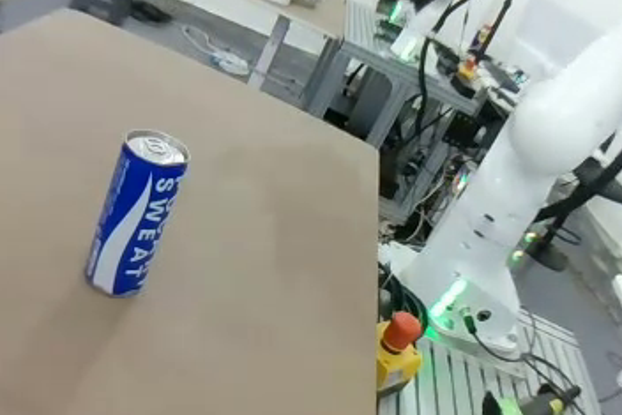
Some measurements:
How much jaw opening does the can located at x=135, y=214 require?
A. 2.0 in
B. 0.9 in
A. 2.0 in
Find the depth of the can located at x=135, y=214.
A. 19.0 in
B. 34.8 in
A. 19.0 in
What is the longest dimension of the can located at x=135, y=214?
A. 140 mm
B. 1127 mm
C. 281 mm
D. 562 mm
A. 140 mm
